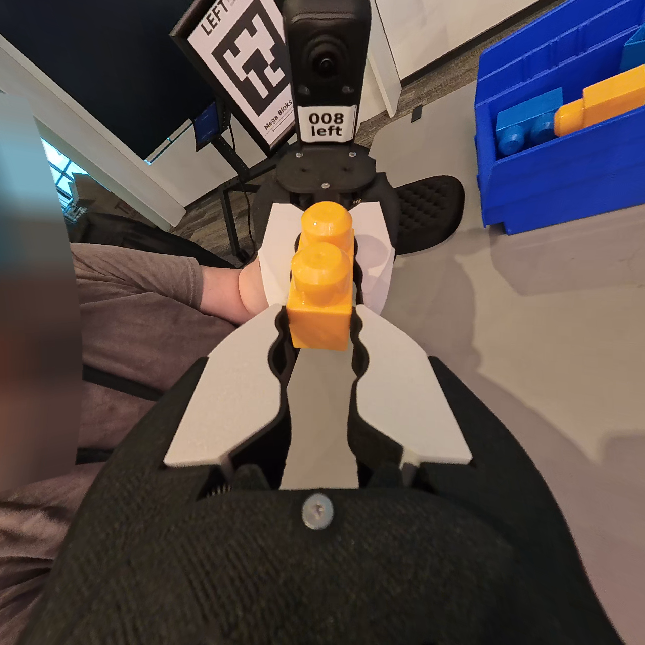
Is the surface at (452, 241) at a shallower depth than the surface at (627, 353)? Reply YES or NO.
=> NO.
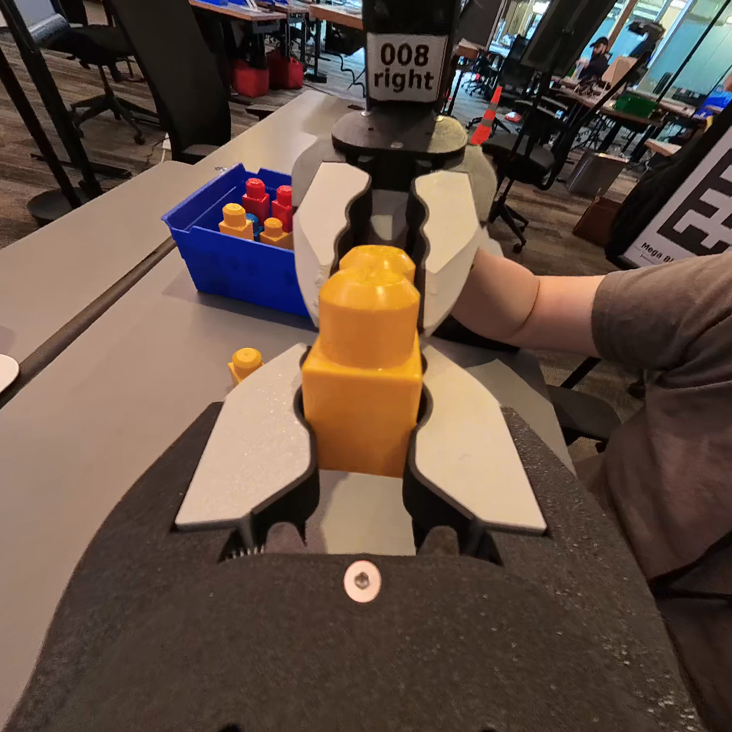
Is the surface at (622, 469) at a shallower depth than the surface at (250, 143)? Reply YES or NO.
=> YES.
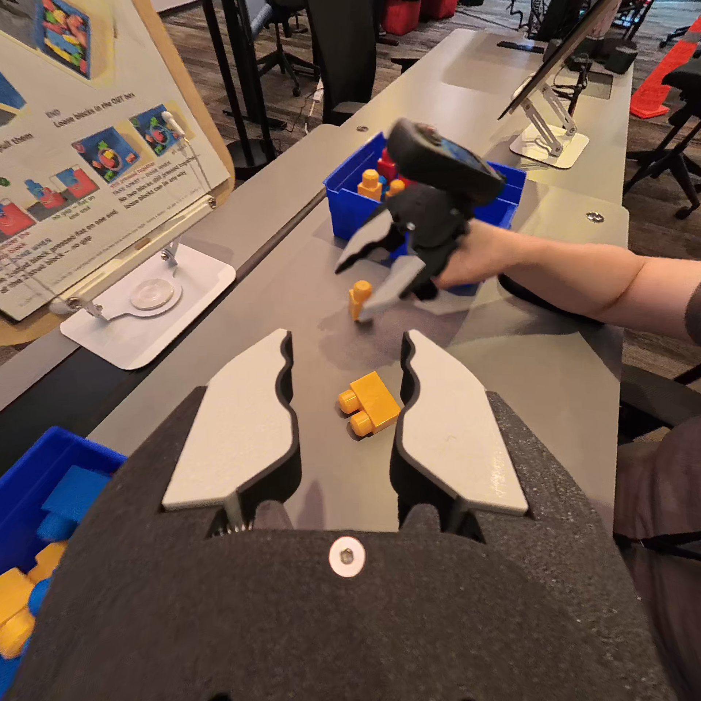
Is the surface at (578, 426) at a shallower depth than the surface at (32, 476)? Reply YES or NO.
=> NO.
